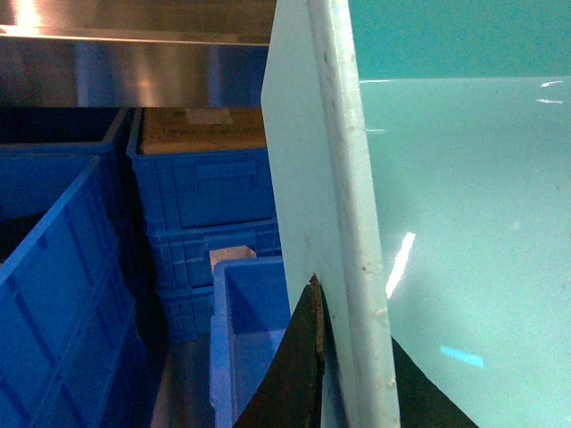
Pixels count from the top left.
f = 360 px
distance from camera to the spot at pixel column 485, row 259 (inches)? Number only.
6.5
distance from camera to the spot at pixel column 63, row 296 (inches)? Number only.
18.6
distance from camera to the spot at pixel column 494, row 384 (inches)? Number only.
6.2
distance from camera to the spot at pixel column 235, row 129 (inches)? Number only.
28.2
